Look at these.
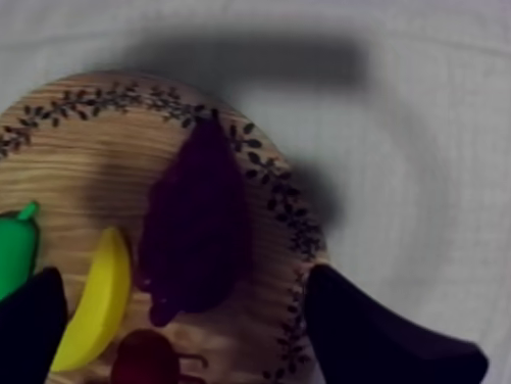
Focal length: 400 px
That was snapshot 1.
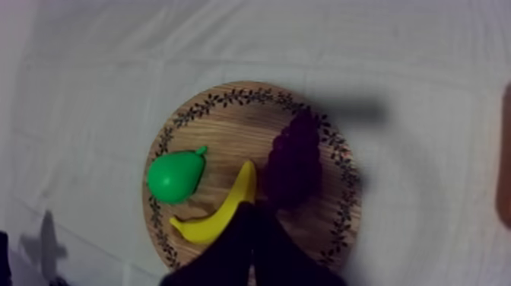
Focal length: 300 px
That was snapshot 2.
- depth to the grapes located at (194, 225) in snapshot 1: 8.4 inches
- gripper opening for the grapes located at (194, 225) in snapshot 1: 2.4 inches
